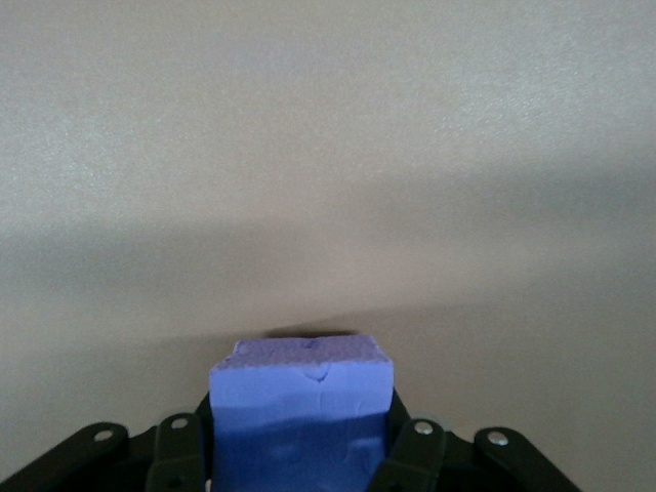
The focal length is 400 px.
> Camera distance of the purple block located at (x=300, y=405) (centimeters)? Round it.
Approx. 13 cm
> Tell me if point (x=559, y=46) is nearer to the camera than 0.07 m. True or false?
False
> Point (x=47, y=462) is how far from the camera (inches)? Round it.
Approx. 4 in
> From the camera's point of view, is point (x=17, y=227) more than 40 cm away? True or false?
False
